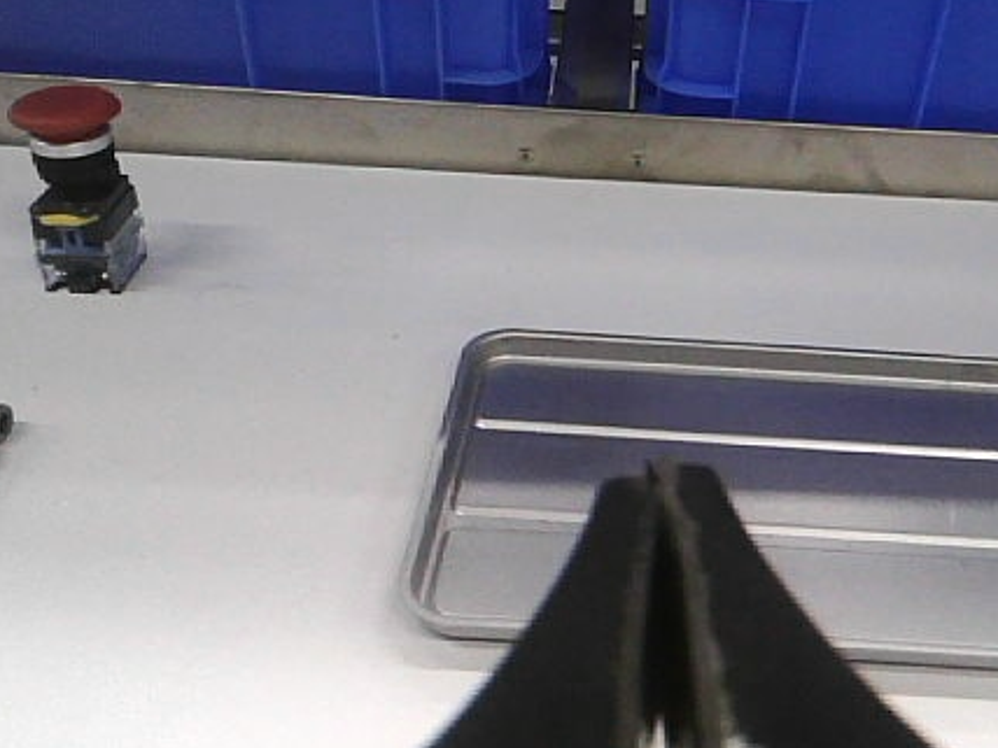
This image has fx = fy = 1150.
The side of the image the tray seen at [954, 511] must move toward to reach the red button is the left.
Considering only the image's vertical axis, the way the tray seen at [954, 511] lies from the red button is down.
